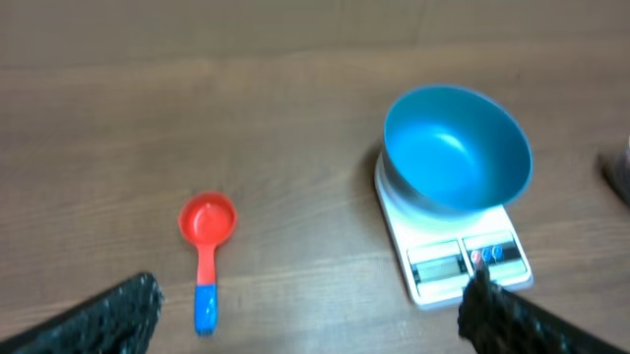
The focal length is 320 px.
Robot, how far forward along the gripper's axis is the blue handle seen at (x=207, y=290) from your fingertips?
about 7.3 in

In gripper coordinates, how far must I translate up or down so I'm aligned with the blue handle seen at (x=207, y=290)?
7.4 in down

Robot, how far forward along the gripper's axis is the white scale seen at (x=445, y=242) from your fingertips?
about 9.5 in

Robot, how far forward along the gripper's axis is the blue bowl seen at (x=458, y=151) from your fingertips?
about 13.0 in

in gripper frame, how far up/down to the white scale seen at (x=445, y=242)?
6.6 in down

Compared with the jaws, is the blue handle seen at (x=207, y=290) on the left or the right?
left

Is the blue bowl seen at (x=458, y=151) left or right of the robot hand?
right

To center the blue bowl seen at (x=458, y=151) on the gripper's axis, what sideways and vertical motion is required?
7.5 in right, then 3.4 in down

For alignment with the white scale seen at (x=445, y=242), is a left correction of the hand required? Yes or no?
no

